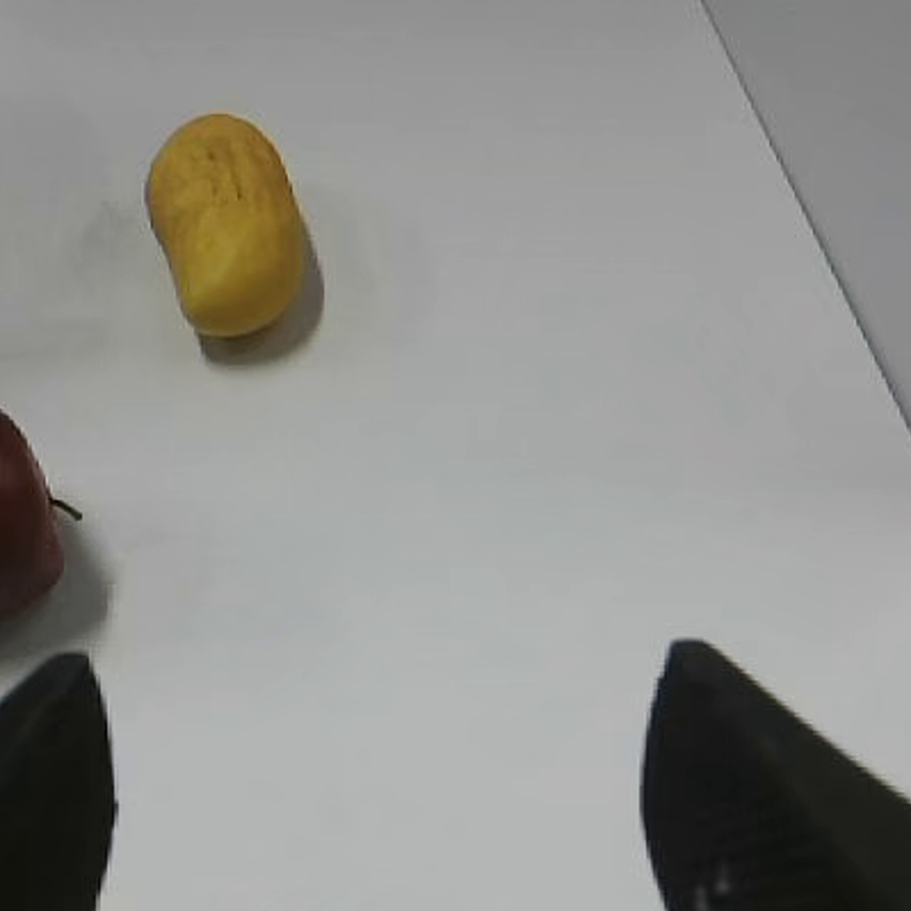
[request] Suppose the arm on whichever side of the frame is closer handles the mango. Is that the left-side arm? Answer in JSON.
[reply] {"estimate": "yes"}
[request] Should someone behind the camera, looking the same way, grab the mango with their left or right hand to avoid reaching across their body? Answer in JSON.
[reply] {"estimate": "left"}
